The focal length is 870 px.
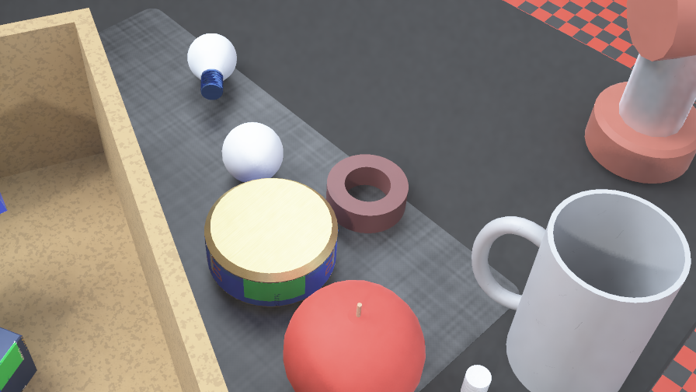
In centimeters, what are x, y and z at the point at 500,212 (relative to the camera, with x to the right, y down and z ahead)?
(10.8, 1.2, 61.5)

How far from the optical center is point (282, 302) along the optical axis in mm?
545

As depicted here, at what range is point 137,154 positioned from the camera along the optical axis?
0.47 metres

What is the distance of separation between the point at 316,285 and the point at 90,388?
0.486ft

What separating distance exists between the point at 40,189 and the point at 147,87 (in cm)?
12.4

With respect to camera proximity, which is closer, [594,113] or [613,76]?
[594,113]

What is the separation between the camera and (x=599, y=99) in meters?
0.65

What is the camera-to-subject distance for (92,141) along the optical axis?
0.62 m

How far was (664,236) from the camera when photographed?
18.71 inches

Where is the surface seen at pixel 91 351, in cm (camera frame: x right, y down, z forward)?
(-15.4, 9.3, 52.2)

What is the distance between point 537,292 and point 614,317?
48 mm

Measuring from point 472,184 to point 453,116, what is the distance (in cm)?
7.1

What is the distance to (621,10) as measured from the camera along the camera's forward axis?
1843 millimetres

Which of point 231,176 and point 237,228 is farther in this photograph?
point 231,176

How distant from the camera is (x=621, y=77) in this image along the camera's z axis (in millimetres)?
718

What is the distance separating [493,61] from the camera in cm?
72.2
